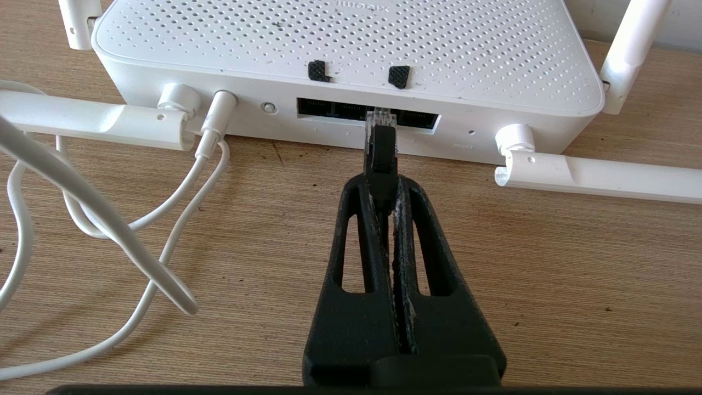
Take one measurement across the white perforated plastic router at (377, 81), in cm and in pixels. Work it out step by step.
Real size ≈ 18.9 cm
Edges: (114, 81), (600, 81)
Size in the image = 600 − 114 = 486 px
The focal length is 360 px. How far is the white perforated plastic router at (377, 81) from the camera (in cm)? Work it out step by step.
Depth = focal length × real size ÷ size in the image = 360 × 18.9 ÷ 486 = 14.0 cm
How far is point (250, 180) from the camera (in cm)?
14.4
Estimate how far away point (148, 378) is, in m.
0.106
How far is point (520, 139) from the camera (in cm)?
13.3
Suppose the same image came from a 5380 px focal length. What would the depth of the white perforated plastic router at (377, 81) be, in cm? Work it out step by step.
Depth = focal length × real size ÷ size in the image = 5380 × 18.9 ÷ 486 = 209.2 cm
